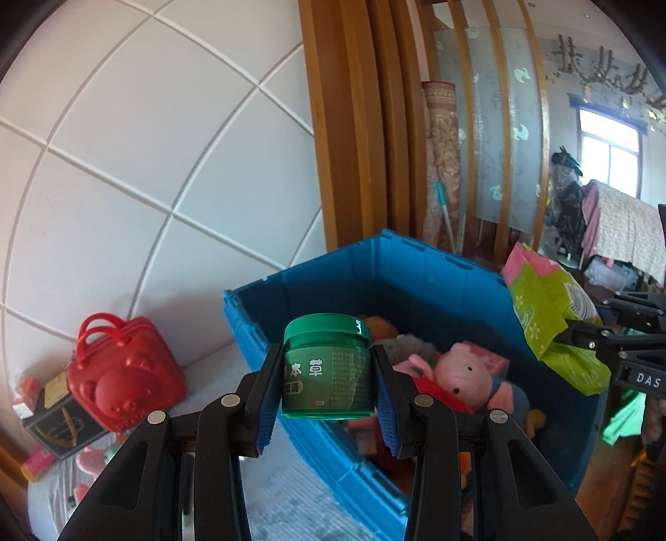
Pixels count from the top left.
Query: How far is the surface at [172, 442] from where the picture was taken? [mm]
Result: 60
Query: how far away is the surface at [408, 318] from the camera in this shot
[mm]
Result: 619
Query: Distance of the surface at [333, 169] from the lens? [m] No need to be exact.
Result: 0.69
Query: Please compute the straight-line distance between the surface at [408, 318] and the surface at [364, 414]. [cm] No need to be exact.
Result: 55
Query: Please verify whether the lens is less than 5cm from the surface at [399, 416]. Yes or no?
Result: No.
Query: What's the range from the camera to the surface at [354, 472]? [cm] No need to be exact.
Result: 17
